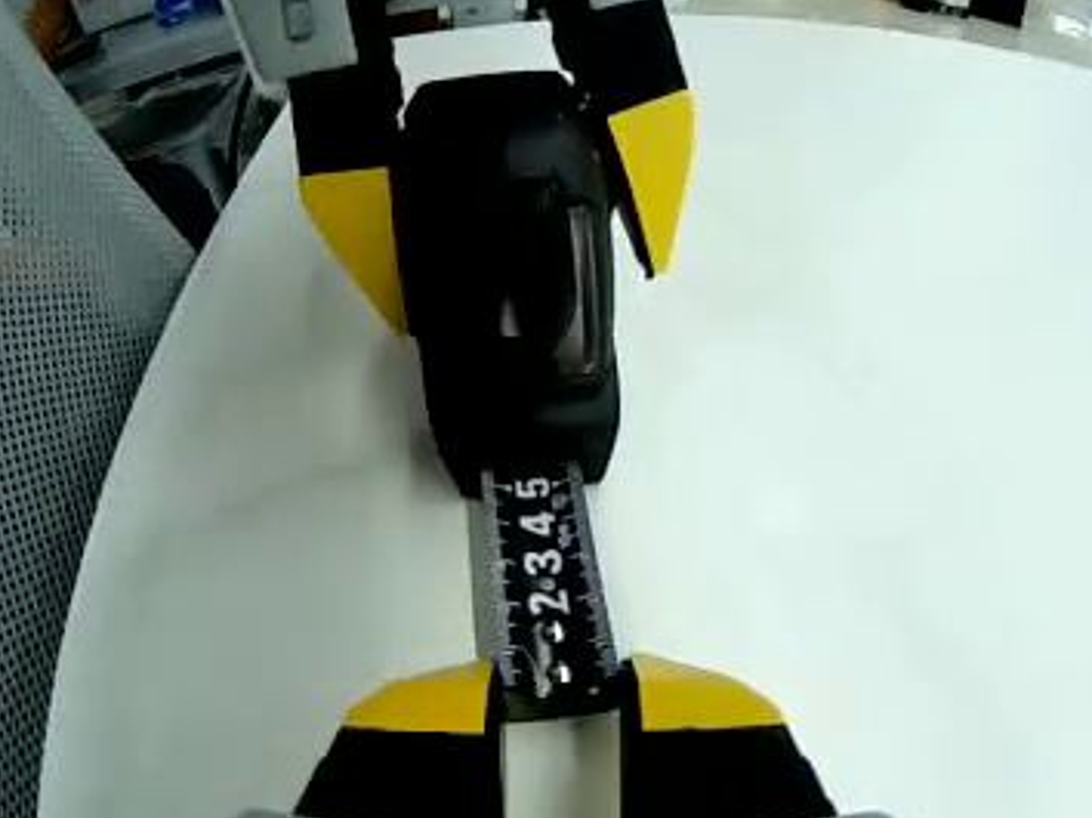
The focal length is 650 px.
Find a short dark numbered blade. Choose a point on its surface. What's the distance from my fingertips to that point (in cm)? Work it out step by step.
Where the fingertips would meet: pixel (589, 655), depth ≈ 12.5 cm
Short dark numbered blade: pixel (553, 631), depth ≈ 11.8 cm
Ahead = object depth - fingertip depth = 11.8 - 12.5 = -0.7 cm
Right of the fingertips ≈ -0.7 cm
Down from the fingertips ≈ -0.9 cm
Straight-line distance = √(ahead² + right² + down²) = √((-0.7)² + (-0.7)² + (-0.9)²) = 1.3 cm
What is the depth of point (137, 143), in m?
1.045
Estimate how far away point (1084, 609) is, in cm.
12.6
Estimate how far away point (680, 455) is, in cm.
17.1
